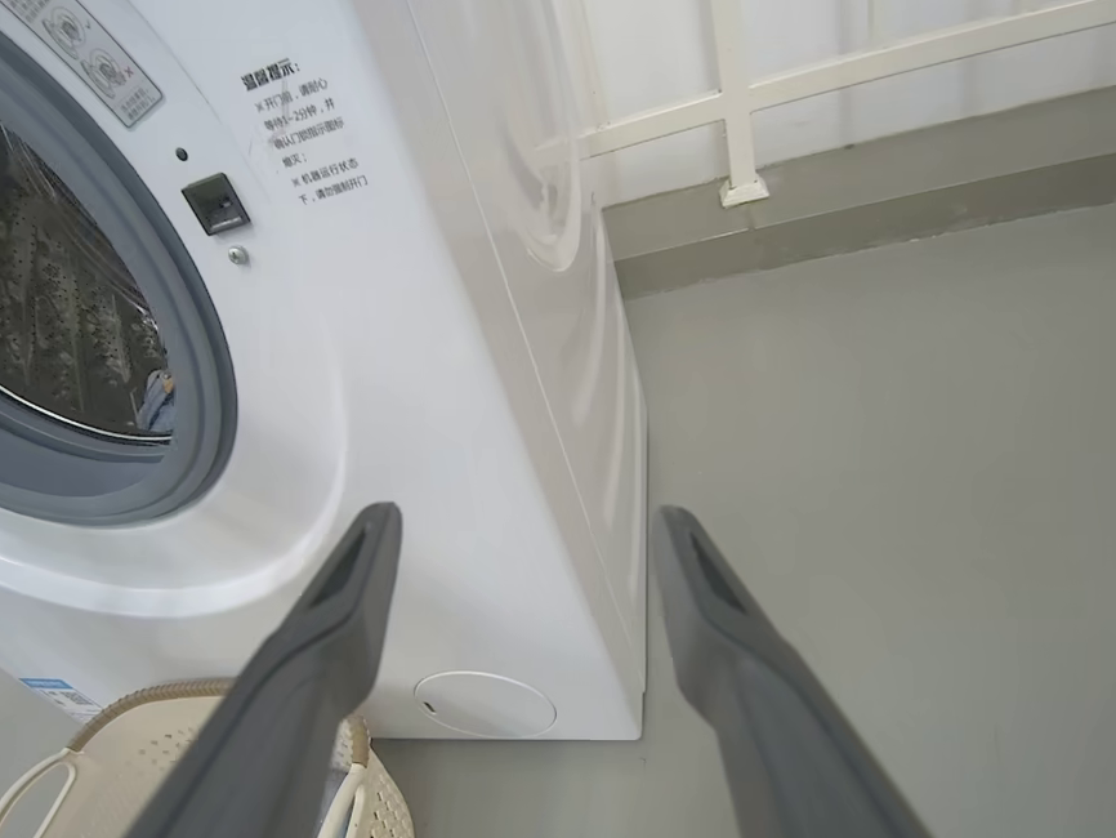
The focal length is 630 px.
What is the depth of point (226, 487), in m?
0.370
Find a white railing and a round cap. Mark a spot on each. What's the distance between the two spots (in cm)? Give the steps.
White railing: pixel (740, 97), depth ≈ 88.1 cm
Round cap: pixel (482, 703), depth ≈ 45.0 cm
Gap across the image ≈ 74.5 cm
Depth gap = 88.1 - 45.0 = 43.1 cm
Total distance = √(gap across the image² + depth gap²) = √(74.5² + 43.1²) = 86.1 cm
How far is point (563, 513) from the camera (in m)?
0.331
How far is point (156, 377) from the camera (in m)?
0.532
